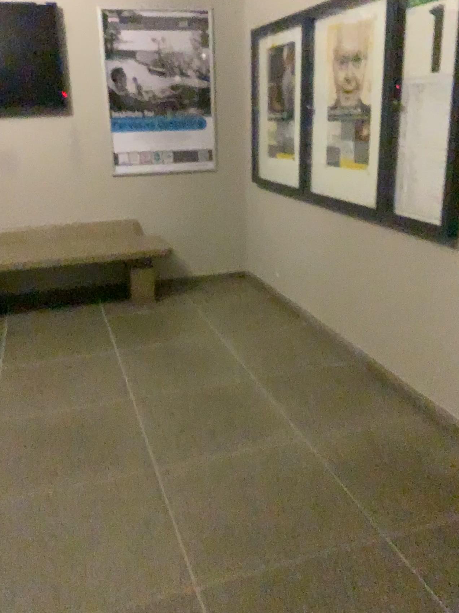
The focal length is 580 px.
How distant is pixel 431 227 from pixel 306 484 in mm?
1275

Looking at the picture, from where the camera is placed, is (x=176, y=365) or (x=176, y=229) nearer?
(x=176, y=365)

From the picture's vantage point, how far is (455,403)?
8.69 ft

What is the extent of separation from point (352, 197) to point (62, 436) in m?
2.01

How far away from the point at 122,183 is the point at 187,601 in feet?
11.6

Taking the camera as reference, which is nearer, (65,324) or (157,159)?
(65,324)

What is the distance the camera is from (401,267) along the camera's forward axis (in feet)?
9.68

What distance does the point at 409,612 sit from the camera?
1734 mm

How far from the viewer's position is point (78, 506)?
7.36ft

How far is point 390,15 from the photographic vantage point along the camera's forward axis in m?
2.77

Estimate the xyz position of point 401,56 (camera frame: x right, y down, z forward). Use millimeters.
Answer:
(803, -1168, 2703)

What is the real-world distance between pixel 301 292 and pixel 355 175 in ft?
3.61

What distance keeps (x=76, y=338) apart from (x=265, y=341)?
1263 mm

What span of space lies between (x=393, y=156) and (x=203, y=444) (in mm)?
1667

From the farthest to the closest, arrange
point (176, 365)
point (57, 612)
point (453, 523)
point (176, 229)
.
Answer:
1. point (176, 229)
2. point (176, 365)
3. point (453, 523)
4. point (57, 612)

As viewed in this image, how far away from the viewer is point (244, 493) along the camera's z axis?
231 centimetres

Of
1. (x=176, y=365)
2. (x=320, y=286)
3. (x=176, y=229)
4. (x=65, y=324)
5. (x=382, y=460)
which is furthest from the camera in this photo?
(x=176, y=229)

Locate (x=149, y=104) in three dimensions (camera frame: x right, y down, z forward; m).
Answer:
(-0.63, -1.59, 4.57)

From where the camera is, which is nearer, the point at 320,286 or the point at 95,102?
the point at 320,286

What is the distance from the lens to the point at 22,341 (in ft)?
12.6

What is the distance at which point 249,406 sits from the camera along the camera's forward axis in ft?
9.71

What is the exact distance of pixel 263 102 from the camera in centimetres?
438

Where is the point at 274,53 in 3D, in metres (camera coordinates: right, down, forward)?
(0.31, -1.78, 4.07)
